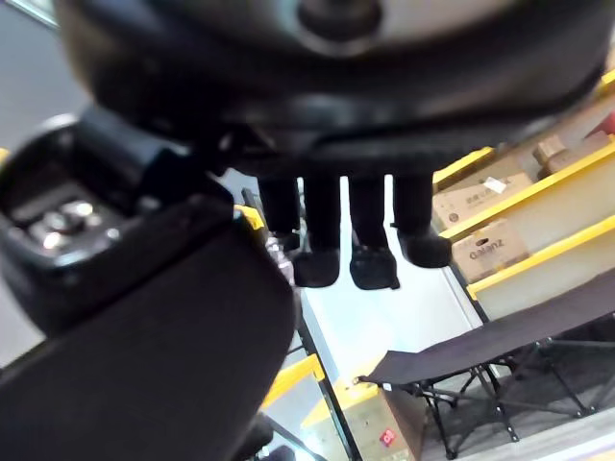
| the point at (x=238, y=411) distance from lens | 0.063 m |
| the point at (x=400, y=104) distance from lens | 0.049 m |
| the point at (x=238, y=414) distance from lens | 0.063 m |
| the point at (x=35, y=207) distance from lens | 0.047 m |
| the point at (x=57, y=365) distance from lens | 0.047 m |
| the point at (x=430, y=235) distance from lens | 0.119 m |
